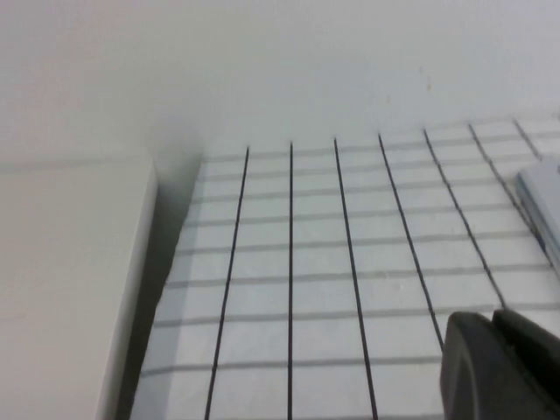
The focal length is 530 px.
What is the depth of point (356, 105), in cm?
56.5
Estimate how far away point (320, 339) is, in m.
0.356
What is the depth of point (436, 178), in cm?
50.9
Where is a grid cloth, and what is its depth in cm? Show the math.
Pixel: (325, 262)
Opposite edges: (171, 269), (551, 269)
Size in the image = 551 − 171 = 380 px
Real size ≈ 29.0 cm
Distance = focal length × real size / size in the image = 530 × 29.0 / 380 = 40.4 cm
